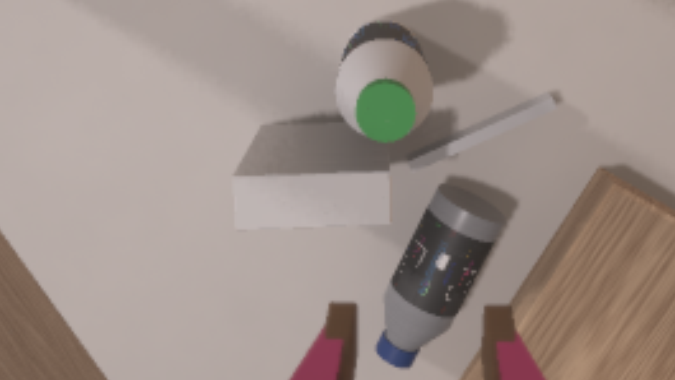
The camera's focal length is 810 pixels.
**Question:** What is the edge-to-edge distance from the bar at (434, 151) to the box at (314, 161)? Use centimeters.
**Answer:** 1.3

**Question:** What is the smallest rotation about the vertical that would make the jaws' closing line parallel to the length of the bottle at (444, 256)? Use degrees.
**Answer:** 65

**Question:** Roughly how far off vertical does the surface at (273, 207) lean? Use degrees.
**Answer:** 90

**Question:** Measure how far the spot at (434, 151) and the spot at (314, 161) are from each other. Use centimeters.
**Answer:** 11.0

